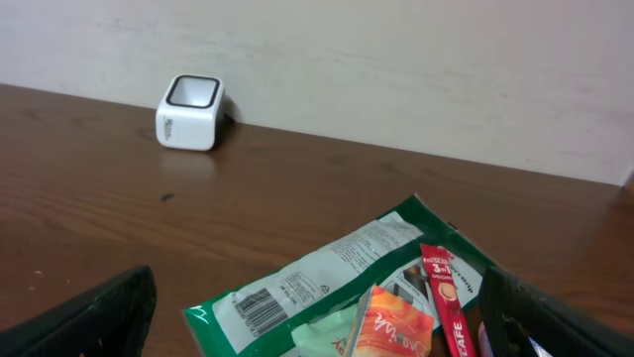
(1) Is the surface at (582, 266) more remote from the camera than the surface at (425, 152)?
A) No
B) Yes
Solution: A
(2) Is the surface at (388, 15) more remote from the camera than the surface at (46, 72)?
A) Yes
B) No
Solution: B
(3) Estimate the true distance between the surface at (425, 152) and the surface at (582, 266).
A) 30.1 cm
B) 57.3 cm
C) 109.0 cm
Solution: A
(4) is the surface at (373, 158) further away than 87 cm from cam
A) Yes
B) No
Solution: B
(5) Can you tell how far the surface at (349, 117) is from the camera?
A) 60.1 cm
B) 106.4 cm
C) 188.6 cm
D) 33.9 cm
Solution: A
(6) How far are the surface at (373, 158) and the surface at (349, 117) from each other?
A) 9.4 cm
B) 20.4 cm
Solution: A
